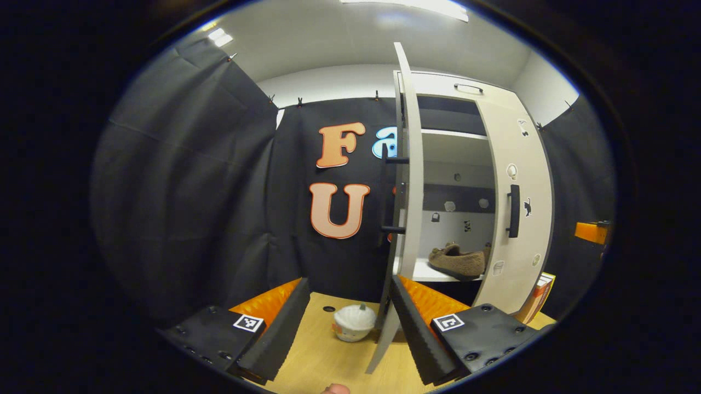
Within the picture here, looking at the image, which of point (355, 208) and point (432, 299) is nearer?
point (432, 299)

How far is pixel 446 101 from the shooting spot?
1.600 ft

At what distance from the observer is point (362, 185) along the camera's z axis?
886mm

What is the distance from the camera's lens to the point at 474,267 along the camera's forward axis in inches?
12.91

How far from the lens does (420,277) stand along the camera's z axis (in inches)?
15.48

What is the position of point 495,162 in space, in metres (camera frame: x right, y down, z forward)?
(0.401, -0.118, 0.347)

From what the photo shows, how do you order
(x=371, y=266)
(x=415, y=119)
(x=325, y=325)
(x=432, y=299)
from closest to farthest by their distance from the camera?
(x=432, y=299)
(x=415, y=119)
(x=325, y=325)
(x=371, y=266)

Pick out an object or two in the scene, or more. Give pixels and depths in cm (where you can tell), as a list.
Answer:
- wooden table (318, 361)
- shoe cabinet (454, 181): 68.6 cm

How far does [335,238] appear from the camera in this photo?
2.931 feet

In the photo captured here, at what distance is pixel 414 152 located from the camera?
18.0 cm

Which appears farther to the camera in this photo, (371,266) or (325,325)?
(371,266)

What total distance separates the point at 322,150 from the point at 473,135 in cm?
77.6

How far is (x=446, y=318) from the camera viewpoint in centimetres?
6.2

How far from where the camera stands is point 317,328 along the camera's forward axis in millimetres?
528

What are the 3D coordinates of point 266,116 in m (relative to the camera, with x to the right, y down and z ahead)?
(-0.489, -0.566, 0.839)

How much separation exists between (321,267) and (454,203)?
2.555ft

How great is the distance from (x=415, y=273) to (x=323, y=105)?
1167 mm

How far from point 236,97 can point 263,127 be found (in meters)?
0.285
